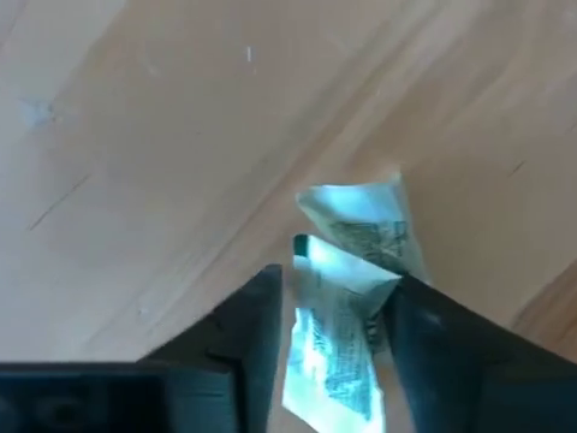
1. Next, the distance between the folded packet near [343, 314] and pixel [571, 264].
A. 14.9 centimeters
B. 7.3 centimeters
B
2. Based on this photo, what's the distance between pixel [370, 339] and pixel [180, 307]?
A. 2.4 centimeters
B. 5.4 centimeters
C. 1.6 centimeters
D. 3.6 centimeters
B
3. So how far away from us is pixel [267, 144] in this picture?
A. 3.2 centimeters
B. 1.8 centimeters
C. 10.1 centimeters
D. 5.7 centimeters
C
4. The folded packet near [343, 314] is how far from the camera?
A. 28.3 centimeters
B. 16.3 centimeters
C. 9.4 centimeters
C
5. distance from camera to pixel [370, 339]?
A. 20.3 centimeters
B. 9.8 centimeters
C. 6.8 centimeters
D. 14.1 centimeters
B
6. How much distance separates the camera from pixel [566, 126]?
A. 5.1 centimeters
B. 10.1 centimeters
B
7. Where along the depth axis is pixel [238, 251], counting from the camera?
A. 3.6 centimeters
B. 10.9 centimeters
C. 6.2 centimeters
B
